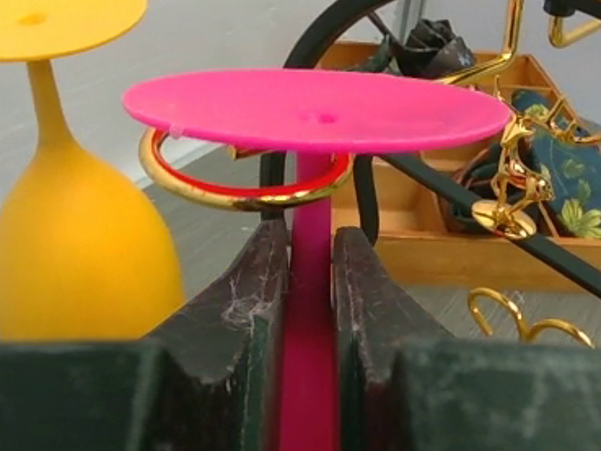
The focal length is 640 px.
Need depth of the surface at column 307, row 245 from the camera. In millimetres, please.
121

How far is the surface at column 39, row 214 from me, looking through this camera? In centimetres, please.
23.5

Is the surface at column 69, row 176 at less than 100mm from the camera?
no

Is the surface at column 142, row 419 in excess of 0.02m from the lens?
yes

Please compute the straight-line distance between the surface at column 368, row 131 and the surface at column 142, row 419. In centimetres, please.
8.0

